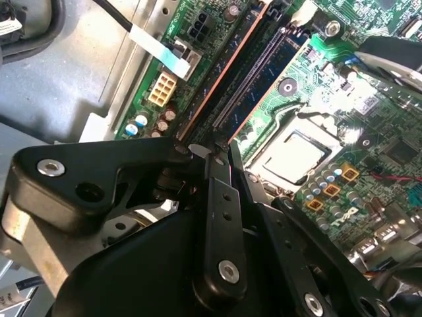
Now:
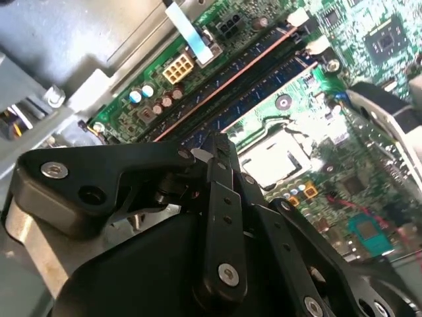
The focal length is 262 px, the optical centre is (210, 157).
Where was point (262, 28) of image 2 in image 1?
[234, 17]
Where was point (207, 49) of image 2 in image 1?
[182, 61]
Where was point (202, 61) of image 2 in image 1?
[180, 75]
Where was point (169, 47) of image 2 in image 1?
[149, 70]
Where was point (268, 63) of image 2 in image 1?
[257, 51]
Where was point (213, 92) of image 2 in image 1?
[202, 102]
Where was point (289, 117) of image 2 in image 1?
[299, 101]
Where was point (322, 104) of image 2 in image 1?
[333, 75]
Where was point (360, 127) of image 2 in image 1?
[385, 89]
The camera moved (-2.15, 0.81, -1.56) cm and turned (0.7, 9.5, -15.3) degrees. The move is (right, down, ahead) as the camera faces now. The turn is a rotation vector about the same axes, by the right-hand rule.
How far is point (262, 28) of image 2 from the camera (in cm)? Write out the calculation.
In image 1: (234, 17)
Lens distortion: small
With the camera's turn undone = (234, 17) rotated by (-0.7, -9.5, 15.3) degrees = (226, 28)
Shift in x = 226 - 262 = -36 px
Pixels from centre = 226 - 210 = 16 px
Depth = (focal length · move right - pixels from centre · move ahead) / shift = (262 · (-2.15) - 16 · (-1.56)) / (-36) = (-563.3 - (-24.96)) / (-36) = -538.34 / (-36) = 15.0 cm
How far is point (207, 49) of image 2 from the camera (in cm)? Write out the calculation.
In image 1: (182, 61)
Lens distortion: small
With the camera's turn undone = (182, 61) rotated by (-0.7, -9.5, 15.3) degrees = (164, 52)
Shift in x = 164 - 207 = -43 px
Pixels from centre = 164 - 210 = -46 px
Depth = (focal length · move right - pixels from centre · move ahead) / shift = (262 · (-2.15) - (-46) · (-1.56)) / (-43) = (-563.3 - 71.76) / (-43) = -635.06 / (-43) = 14.8 cm
